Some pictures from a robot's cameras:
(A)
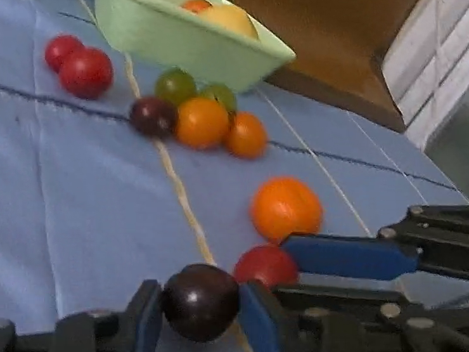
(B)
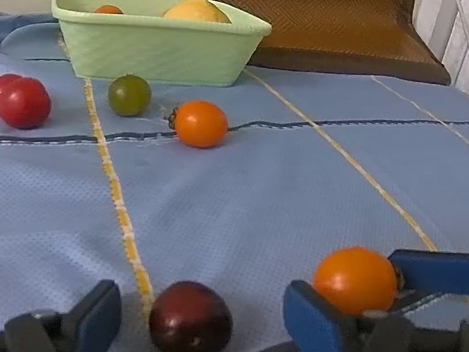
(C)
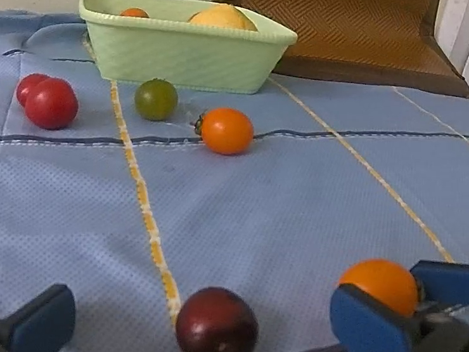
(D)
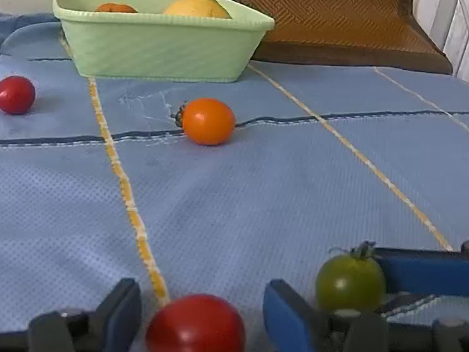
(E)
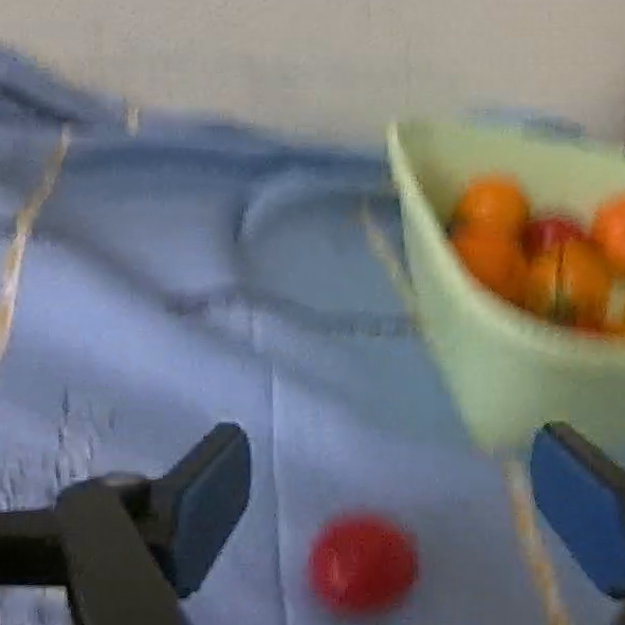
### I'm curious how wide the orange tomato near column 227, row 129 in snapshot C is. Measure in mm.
The width across the orange tomato near column 227, row 129 in snapshot C works out to 31 mm.

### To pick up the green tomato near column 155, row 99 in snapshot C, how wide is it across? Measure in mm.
A gripper closing on the green tomato near column 155, row 99 in snapshot C needs an opening of about 28 mm.

